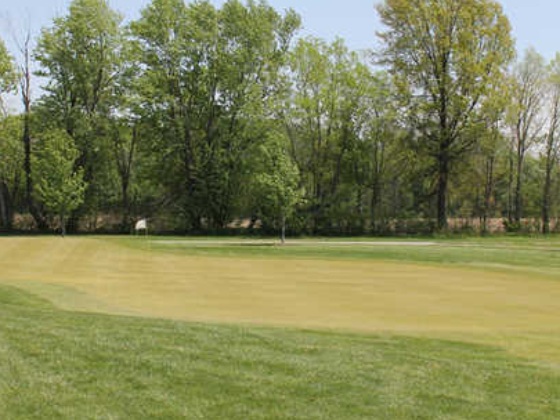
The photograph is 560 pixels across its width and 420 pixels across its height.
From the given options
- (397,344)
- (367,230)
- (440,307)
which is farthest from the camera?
(367,230)

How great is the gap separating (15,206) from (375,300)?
54.2 metres

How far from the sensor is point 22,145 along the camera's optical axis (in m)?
54.9

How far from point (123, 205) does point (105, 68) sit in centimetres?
1242

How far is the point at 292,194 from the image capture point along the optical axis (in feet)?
134

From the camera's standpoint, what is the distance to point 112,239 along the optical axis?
38.7m

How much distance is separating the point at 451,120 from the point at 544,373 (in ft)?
140

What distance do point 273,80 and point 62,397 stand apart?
48325 millimetres

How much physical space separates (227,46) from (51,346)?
154 ft

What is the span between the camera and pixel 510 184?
68.8 meters

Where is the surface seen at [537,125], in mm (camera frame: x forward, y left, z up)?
(61728, -25349, 8413)

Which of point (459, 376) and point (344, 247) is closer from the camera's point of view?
point (459, 376)

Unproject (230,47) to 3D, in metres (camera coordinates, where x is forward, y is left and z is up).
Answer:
(52.78, 4.28, 13.95)

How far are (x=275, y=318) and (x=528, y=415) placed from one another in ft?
22.8

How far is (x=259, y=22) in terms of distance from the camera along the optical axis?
171ft

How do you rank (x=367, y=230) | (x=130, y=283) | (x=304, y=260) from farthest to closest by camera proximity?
1. (x=367, y=230)
2. (x=304, y=260)
3. (x=130, y=283)

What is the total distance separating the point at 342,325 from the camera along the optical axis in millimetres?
12455

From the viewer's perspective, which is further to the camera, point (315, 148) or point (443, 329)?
point (315, 148)

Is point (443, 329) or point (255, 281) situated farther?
point (255, 281)

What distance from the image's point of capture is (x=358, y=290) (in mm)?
17886

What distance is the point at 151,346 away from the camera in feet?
29.5

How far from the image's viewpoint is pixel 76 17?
5212 centimetres

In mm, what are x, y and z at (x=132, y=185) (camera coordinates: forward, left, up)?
(61224, 14721, 2416)
